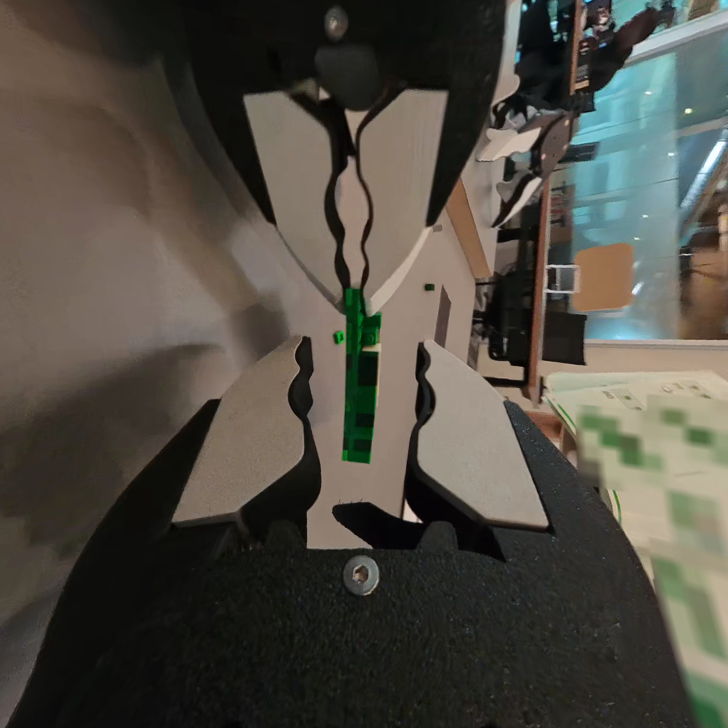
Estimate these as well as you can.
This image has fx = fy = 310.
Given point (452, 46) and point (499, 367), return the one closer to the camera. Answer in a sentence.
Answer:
Pretty sure it's point (452, 46).
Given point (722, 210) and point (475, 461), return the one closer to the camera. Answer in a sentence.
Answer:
Pretty sure it's point (475, 461).
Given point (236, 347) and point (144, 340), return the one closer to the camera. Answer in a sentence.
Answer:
Pretty sure it's point (144, 340).
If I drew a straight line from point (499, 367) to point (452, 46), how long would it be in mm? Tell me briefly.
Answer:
Around 3965 mm.
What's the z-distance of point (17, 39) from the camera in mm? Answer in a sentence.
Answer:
The camera is 87 mm from point (17, 39).
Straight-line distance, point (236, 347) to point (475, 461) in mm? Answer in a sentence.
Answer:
They're about 123 mm apart.
